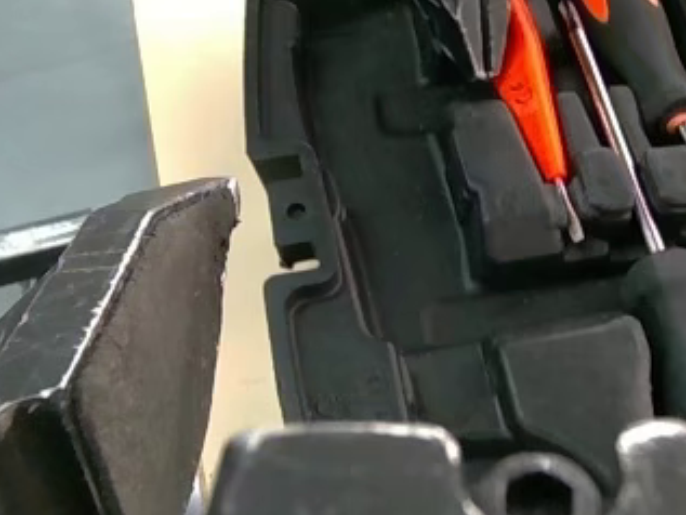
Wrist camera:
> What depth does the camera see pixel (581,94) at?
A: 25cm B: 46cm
A: 25cm
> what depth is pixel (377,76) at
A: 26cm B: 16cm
A: 26cm
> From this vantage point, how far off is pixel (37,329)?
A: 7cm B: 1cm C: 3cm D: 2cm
A: 7cm
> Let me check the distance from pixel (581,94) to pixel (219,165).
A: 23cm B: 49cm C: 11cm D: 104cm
C: 11cm
